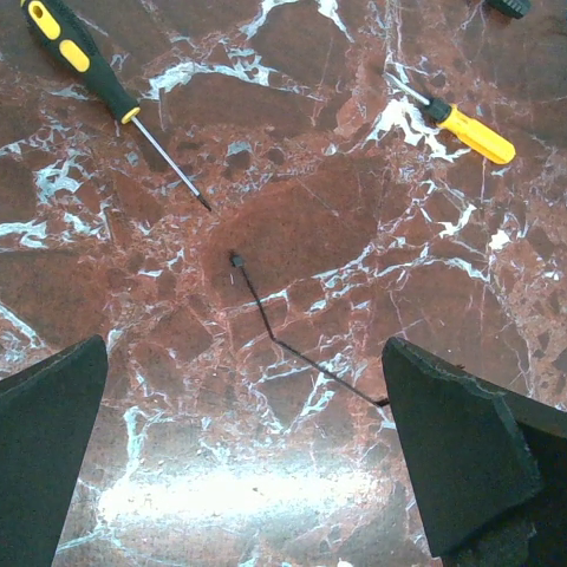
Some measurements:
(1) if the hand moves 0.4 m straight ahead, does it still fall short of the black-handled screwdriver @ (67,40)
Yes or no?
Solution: no
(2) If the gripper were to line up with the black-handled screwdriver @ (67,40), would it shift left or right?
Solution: left
